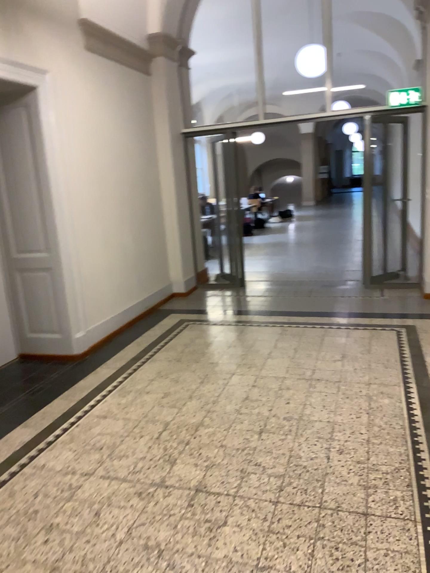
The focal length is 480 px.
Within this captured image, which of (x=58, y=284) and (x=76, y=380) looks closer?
(x=76, y=380)

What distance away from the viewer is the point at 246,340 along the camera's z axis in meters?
4.50

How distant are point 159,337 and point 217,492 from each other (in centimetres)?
252

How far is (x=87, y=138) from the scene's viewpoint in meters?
4.52

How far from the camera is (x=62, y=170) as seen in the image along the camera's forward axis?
13.8 feet

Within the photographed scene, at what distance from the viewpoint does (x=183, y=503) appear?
2273mm

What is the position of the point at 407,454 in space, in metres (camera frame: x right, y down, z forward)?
(1.03, 0.92, 2.54)

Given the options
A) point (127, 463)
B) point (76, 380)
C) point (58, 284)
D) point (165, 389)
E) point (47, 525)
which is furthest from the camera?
point (58, 284)

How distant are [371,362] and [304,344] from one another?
67 cm

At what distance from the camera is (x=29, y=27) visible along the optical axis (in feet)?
12.3

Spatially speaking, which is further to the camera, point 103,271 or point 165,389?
point 103,271

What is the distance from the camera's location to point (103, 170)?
4801mm

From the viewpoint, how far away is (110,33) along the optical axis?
4.85 m

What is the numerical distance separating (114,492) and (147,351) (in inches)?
80.7

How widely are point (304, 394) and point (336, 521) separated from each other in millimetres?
1275

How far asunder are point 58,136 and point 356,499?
3.58 meters

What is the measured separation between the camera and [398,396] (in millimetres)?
3197

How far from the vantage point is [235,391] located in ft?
11.3

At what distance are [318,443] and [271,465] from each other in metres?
0.34

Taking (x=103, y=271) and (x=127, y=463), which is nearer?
(x=127, y=463)

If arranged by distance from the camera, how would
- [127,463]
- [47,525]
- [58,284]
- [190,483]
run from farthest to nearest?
[58,284] > [127,463] > [190,483] > [47,525]

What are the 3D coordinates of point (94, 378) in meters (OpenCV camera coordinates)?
(-0.97, 0.80, 3.88)

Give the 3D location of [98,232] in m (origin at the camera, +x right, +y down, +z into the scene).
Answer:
(-1.14, -0.47, 4.73)
